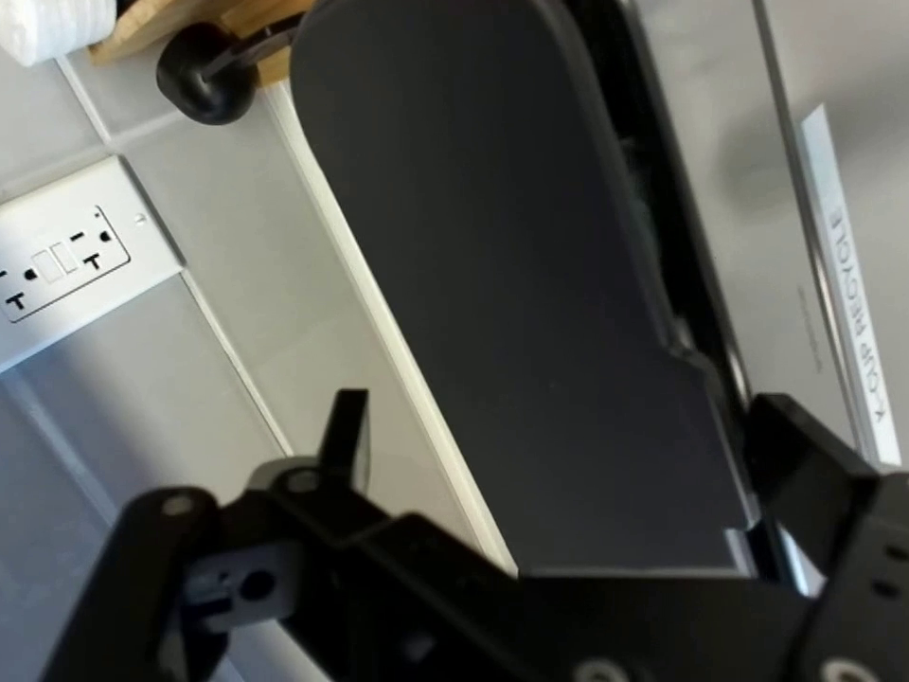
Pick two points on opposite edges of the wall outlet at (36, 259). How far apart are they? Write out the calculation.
Physical size ≈ 6.8 cm
Opposite edges: (6, 204), (75, 329)
Size in the image = √((75 - 6)² + (329 - 204)²) = 143 px
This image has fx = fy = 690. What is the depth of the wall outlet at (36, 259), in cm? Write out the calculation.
Distance from the camera = focal length · physical size / size in the image = 690 · 6.8 / 143 = 32.8 cm
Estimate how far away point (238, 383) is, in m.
0.422
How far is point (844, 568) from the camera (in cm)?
8.8
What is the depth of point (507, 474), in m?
0.238
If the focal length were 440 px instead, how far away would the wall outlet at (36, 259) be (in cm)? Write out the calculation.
Distance from the camera = focal length · physical size / size in the image = 440 · 6.8 / 143 = 20.9 cm
